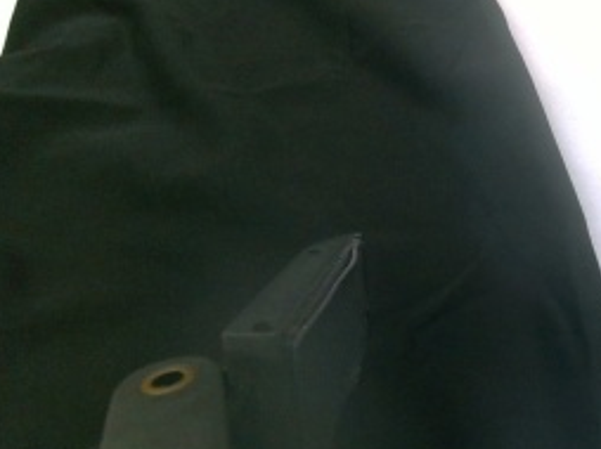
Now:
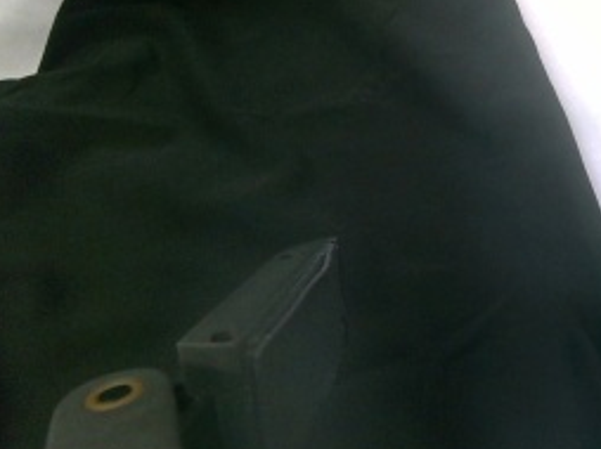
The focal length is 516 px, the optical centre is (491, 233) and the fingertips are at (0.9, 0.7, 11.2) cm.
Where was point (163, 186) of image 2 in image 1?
[129, 165]
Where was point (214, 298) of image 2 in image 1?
[182, 276]
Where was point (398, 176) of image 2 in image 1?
[365, 149]
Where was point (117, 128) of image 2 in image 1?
[81, 108]
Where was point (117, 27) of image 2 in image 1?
[79, 5]
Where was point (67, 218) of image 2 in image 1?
[32, 200]
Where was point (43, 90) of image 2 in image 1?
[6, 73]
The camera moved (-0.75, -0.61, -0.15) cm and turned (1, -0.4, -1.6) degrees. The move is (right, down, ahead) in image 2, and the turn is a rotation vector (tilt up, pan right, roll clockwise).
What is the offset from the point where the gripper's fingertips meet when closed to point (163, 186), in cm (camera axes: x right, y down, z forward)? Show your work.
Same point in image 1: (129, 165)
Lens distortion: small
Without the rotation = (129, 165) rotated by (-1, 0.4, 1.6) degrees = (137, 164)
Shift in x = 137 − 163 = -26 px
Pixels from centre = 137 − 491 = -354 px
Depth = (focal length × move right − pixels from centre × move ahead) ÷ shift = (516 × (-0.75) − (-354) × (-0.15)) ÷ (-26) = (-387 − 53.1) ÷ (-26) = -440.1 ÷ (-26) = 16.9 cm
Right of the camera = (x − centre x) × depth ÷ focal length = (163 − 491) × 16.9 ÷ 516 = -10.7 cm
Down from the camera = (y − centre y) × depth ÷ focal length = (186 − 233) × 16.9 ÷ 516 = -1.5 cm
From the fingertips = (right, down, depth) − fingertips = (-10.7, -1.5, 16.9) − (0.9, 0.7, 11.2) = (-11.6, -2.2, 5.7) cm
Between the fingers? no
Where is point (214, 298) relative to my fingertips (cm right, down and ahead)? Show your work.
Same point in image 1: (182, 276)
Lens distortion: small
Without the rotation = (182, 276) rotated by (-1, 0.4, 1.6) degrees = (185, 276)
Shift in x = 185 − 214 = -29 px
Pixels from centre = 185 − 491 = -306 px
Depth = (focal length × move right − pixels from centre × move ahead) ÷ shift = (516 × (-0.75) − (-306) × (-0.15)) ÷ (-29) = (-387 − 45.9) ÷ (-29) = -432.9 ÷ (-29) = 14.9 cm
Right of the camera = (x − centre x) × depth ÷ focal length = (214 − 491) × 14.9 ÷ 516 = -8.0 cm
Down from the camera = (y − centre y) × depth ÷ focal length = (298 − 233) × 14.9 ÷ 516 = 1.9 cm
From the fingertips = (right, down, depth) − fingertips = (-8.0, 1.9, 14.9) − (0.9, 0.7, 11.2) = (-8.9, 1.2, 3.7) cm
Between the fingers? no
